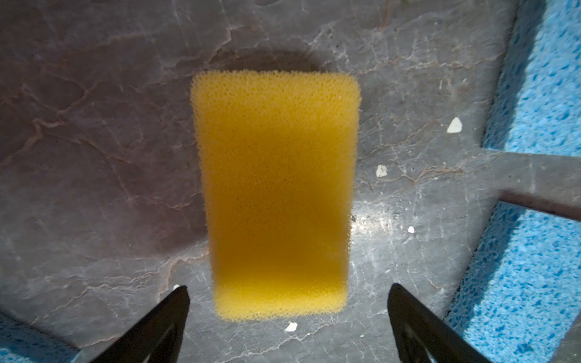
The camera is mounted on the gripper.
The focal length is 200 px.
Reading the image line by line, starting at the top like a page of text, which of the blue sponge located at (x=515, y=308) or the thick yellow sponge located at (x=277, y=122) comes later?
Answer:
the blue sponge
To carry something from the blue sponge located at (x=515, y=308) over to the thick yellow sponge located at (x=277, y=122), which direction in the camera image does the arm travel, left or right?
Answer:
left
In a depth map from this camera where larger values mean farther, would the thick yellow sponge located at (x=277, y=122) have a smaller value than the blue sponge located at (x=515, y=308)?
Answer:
yes
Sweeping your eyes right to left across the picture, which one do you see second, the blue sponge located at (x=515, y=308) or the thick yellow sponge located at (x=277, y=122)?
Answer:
the thick yellow sponge
